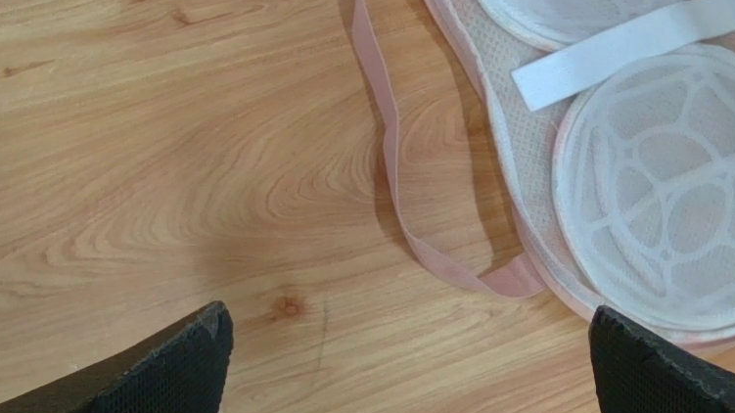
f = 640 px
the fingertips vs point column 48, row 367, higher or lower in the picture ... higher
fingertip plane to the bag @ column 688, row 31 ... 8 in
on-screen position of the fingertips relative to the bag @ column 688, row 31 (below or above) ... below
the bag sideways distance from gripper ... 6 in to the right
